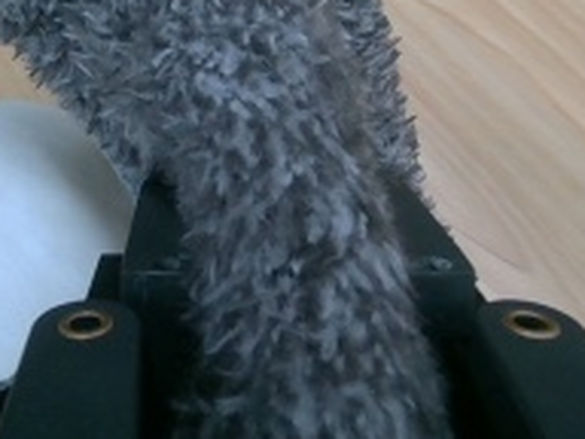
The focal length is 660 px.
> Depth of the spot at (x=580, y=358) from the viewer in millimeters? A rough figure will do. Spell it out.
Seventy-two millimetres.
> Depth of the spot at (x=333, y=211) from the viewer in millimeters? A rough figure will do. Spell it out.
Seventy-six millimetres.
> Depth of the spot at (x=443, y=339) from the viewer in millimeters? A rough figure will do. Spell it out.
Eighty millimetres.
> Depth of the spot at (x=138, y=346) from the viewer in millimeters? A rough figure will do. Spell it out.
Seventy millimetres.
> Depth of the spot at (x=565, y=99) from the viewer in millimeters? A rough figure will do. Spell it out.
Two hundred fifty-five millimetres.
